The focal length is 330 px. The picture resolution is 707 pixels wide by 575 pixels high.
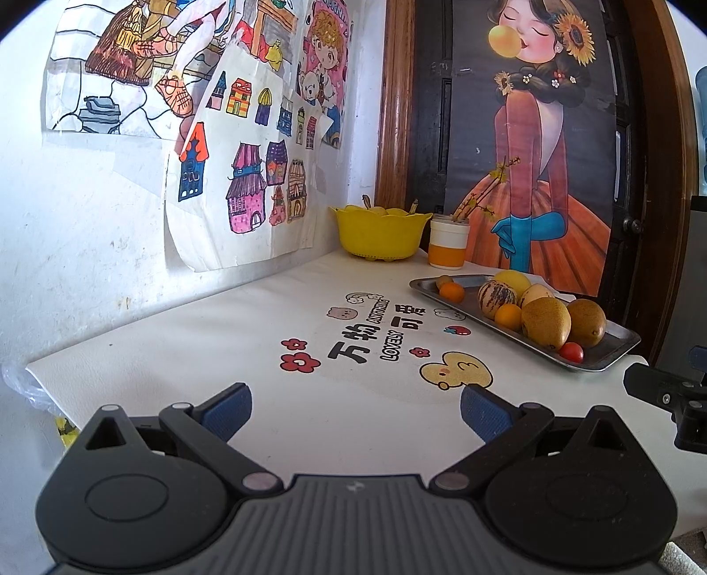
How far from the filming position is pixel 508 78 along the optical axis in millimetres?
759

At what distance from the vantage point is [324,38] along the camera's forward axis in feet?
1.525

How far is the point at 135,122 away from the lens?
188 mm

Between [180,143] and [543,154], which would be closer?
[180,143]

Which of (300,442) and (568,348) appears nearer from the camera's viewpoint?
(300,442)

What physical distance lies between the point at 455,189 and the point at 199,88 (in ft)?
2.701

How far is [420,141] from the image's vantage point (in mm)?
894

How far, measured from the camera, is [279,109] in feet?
1.227

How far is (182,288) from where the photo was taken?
0.293 m

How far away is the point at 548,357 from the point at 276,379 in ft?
0.762

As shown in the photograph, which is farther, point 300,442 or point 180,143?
point 180,143

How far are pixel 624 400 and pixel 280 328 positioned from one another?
320 millimetres

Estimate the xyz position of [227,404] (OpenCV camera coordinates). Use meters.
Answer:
(-0.046, 0.036, 0.109)

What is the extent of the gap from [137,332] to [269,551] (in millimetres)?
217

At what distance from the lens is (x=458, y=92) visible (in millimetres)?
814

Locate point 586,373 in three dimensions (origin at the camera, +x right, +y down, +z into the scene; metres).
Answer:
(0.216, 0.064, 0.246)

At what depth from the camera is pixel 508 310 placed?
32.3cm
